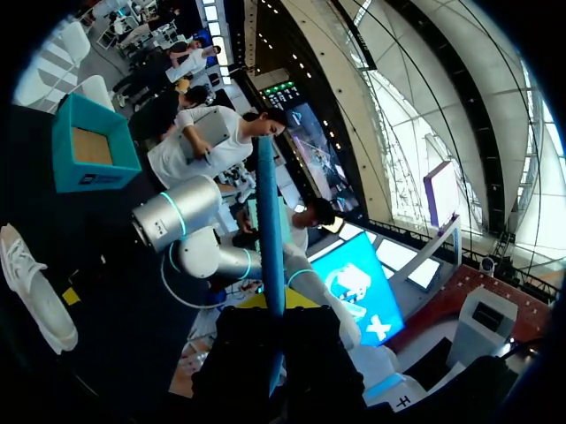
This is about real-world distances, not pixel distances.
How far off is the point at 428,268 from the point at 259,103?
7677mm

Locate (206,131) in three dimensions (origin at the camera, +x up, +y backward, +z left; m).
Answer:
(0.487, -0.930, 0.427)

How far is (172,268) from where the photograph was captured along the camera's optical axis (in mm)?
725

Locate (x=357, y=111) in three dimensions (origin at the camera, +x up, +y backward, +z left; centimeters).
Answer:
(342.5, -506.2, -250.0)

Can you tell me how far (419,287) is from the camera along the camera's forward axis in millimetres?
1958

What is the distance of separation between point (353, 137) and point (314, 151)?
1735 millimetres

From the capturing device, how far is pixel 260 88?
6.373 metres

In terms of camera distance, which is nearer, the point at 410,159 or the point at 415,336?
the point at 415,336

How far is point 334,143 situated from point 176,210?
7195mm

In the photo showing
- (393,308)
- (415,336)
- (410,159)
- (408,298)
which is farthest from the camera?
(410,159)

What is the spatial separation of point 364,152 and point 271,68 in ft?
18.149

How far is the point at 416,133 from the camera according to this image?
4202 millimetres

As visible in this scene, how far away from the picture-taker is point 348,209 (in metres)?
6.834

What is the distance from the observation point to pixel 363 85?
180.44 inches

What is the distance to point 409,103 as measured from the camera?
387.4 cm

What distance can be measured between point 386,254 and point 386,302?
213.7cm

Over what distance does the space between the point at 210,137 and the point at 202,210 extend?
2.566ft

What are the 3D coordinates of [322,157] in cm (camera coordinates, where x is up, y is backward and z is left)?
(223.4, -676.1, -156.3)

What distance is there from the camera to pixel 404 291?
2.107m

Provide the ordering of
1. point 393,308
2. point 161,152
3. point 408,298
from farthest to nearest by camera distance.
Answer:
point 408,298 → point 393,308 → point 161,152

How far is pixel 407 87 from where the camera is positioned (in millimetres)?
3554

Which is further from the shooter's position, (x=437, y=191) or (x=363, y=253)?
(x=437, y=191)

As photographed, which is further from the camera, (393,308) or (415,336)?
(415,336)
